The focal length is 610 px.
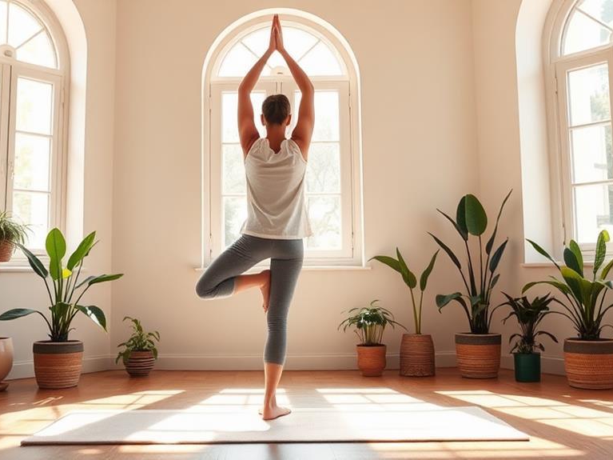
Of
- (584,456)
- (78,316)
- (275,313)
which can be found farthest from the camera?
(78,316)

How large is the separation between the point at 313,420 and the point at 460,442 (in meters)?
0.61

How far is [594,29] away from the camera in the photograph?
423cm

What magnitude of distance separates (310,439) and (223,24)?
3.35 metres

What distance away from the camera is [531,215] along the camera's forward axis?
4.25 meters

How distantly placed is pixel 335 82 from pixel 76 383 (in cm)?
284

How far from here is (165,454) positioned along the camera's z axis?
2.06m

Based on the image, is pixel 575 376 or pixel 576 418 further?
pixel 575 376

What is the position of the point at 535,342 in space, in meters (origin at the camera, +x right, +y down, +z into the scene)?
(1.55, 0.76, 4.24)

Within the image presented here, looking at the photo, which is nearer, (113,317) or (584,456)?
(584,456)

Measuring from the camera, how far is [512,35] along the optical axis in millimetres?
4372

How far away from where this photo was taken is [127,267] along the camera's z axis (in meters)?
4.37

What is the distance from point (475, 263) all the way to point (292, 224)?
239cm

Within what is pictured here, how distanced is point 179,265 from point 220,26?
1809mm

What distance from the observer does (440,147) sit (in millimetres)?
4572

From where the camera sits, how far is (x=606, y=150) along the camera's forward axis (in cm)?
410

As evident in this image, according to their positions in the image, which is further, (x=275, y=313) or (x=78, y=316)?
(x=78, y=316)

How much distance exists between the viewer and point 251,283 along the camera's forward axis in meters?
2.52

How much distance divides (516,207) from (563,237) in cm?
37

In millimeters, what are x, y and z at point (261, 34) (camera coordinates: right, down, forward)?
(-351, -1529, 4762)

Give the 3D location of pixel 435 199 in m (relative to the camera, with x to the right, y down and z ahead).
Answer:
(0.94, -0.22, 4.52)

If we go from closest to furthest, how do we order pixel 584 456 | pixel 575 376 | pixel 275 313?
pixel 584 456 → pixel 275 313 → pixel 575 376

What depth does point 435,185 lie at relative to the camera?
14.9 ft
